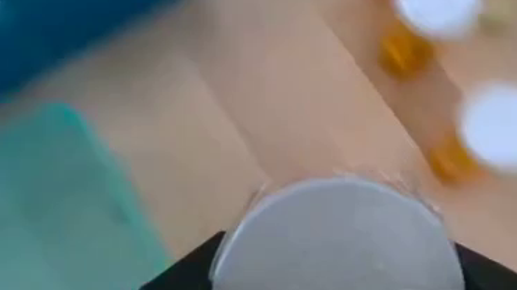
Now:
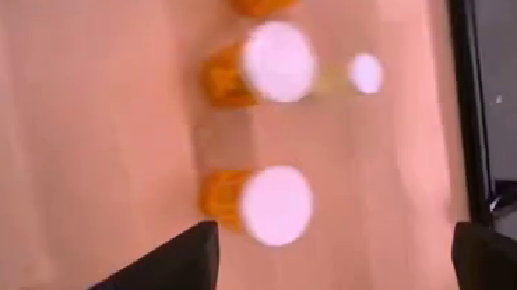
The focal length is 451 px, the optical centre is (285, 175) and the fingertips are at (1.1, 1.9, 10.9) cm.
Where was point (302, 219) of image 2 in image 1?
out of view
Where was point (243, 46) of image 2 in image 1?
[396, 4]
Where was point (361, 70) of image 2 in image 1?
out of view
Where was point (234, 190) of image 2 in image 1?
[453, 134]
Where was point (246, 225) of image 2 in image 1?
[478, 161]
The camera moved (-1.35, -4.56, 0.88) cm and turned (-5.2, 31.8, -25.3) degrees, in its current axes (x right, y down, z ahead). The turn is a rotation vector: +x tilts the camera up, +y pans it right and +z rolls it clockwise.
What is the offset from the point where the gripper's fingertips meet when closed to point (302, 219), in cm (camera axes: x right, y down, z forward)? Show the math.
In image 1: out of view, so can't triangulate
Depth ~ 27.0 cm
Right of the camera = (x - centre x) * depth / focal length = (302 - 285) * 27.0 / 451 = 1.0 cm
Down from the camera = (y - centre y) * depth / focal length = (219 - 175) * 27.0 / 451 = 2.6 cm
Offset = (right, down, depth) - fingertips = (1.0, 2.6, 27.0) - (1.1, 1.9, 10.9) = (-0.1, 0.7, 16.1) cm
If I closed now, would that point be between the fingertips? no
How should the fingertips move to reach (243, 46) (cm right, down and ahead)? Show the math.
In image 1: (396, 4)
Lens distortion: small
Without the rotation = (396, 4) rotated by (5.2, -31.8, 25.3) degrees = (221, -29)
Disparity in y = -29 - 46 = -75 px
Pixels from centre = -29 - 175 = -204 px
Depth = (focal length * move down - pixels from centre * move ahead) / disparity = (451 * (-4.56) - (-204) * 0.88) / (-75) = (-2056.56 - (-179.52)) / (-75) = -1877.04 / (-75) = 25.0 cm
Right of the camera = (x - centre x) * depth / focal length = (243 - 285) * 25.0 / 451 = -2.3 cm
Down from the camera = (y - centre y) * depth / focal length = (46 - 175) * 25.0 / 451 = -7.2 cm
Offset = (right, down, depth) - fingertips = (-2.3, -7.2, 25.0) - (1.1, 1.9, 10.9) = (-3.4, -9.1, 14.1) cm
If I closed now, would that point be between the fingertips? no
